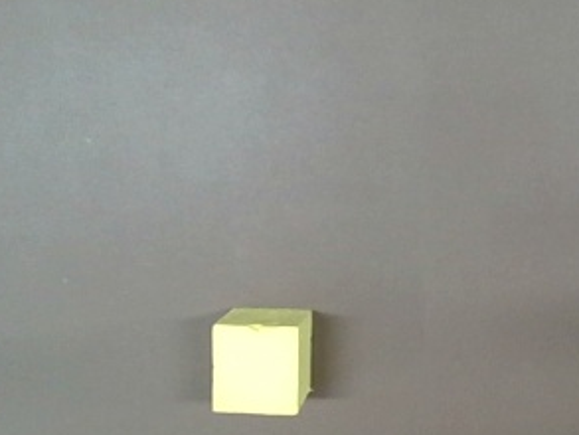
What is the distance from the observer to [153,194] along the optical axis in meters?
0.596

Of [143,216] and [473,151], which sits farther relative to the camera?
[143,216]

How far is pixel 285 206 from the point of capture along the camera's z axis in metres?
0.579

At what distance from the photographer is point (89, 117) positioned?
1.965ft

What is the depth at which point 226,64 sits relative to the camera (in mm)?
577

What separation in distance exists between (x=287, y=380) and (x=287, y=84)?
0.213 metres

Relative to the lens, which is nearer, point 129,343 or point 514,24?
point 514,24

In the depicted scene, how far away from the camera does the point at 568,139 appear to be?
537mm

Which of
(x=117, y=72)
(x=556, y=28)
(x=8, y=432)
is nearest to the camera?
(x=556, y=28)

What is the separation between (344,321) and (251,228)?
0.322ft

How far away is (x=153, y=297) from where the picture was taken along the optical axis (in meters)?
0.603

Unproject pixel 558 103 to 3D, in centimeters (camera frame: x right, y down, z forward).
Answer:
(19.4, -8.3, 53.6)

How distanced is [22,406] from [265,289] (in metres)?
0.213

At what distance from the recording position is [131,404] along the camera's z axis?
615 millimetres

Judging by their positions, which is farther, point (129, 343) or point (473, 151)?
point (129, 343)

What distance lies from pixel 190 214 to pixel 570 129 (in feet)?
0.943

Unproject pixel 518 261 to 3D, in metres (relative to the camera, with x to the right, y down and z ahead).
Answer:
(0.170, 0.033, 0.551)

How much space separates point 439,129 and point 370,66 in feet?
0.222

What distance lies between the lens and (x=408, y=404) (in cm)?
57.6

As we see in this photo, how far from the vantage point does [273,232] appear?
0.583 meters

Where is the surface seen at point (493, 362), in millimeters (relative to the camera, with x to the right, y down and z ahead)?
(154, 110, 562)

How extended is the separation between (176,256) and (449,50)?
0.253m

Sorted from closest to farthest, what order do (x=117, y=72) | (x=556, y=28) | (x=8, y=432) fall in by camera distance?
(x=556, y=28), (x=117, y=72), (x=8, y=432)
